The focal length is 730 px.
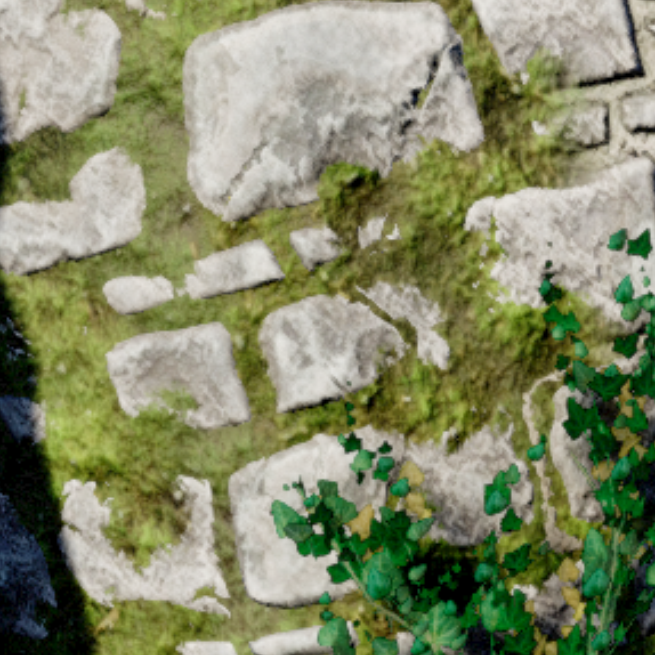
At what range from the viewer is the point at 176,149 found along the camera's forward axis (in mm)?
2324

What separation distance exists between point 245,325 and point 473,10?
123 centimetres

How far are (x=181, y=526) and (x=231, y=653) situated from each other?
1.53ft

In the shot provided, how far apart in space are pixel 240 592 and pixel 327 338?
889 mm

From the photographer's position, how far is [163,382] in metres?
2.44

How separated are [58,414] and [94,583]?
0.66m

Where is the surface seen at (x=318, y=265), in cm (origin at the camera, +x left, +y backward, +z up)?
(2, -225, 18)

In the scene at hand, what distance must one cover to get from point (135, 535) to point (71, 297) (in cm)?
87

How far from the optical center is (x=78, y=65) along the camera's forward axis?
8.02 feet

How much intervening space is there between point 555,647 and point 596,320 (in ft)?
3.43

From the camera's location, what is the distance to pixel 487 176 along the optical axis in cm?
233

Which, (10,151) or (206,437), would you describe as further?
(10,151)

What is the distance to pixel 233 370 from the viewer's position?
233 cm

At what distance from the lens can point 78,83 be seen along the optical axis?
8.06 ft

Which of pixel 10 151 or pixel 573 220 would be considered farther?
pixel 10 151

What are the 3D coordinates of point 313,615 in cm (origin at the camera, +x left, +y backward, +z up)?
(4, -232, -94)

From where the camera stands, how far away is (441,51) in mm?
2318

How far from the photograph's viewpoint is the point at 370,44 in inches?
89.8

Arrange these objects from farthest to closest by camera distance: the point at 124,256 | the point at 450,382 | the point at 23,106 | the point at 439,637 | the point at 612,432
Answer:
the point at 23,106 → the point at 124,256 → the point at 450,382 → the point at 612,432 → the point at 439,637

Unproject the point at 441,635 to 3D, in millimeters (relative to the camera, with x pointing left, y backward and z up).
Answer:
(-311, -1907, -836)

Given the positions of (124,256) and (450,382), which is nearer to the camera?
(450,382)

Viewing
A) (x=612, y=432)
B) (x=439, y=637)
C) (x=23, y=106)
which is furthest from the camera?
(x=23, y=106)

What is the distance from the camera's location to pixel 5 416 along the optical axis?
296cm
